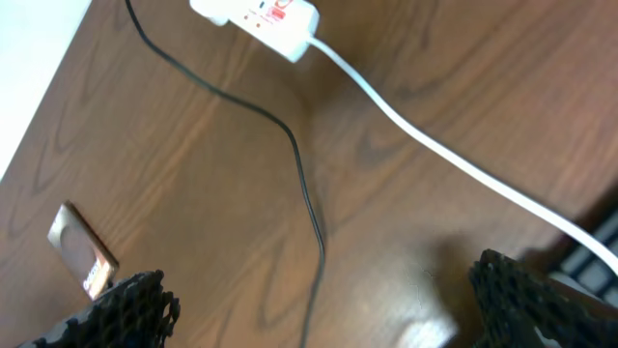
| gripper advance to level with the white adapter located at (280,20) | 323mm |
| the white adapter located at (280,20) alignment move from the tool axis | Left 32mm / up 81mm |
